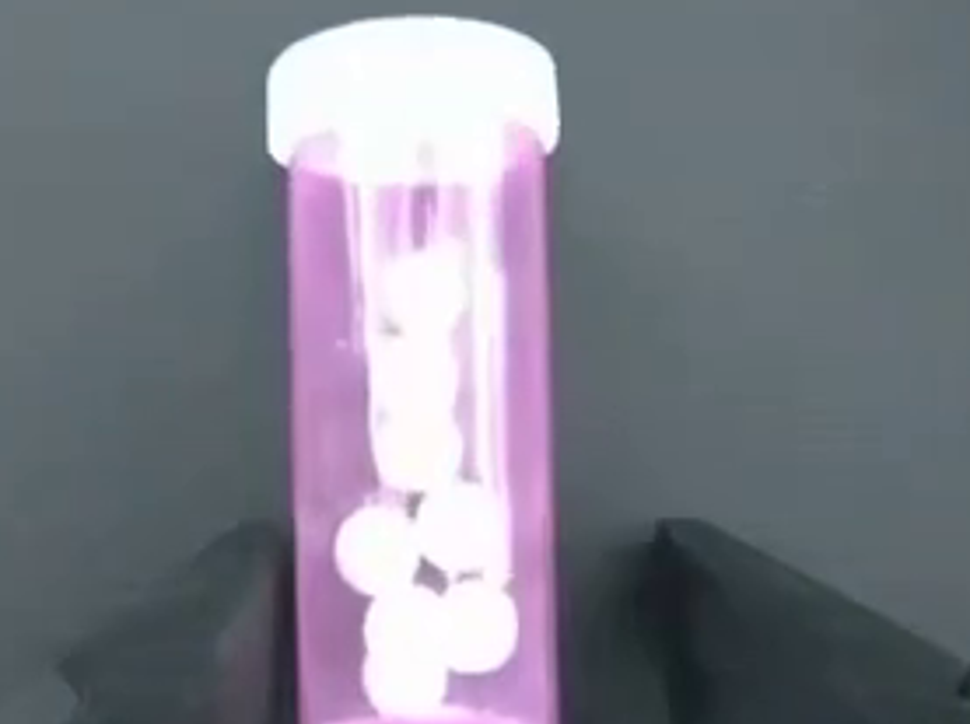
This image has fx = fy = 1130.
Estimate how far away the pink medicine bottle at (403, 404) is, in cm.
10.2
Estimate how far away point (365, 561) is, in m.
0.096
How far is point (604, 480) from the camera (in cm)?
11.7
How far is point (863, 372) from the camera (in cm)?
11.8
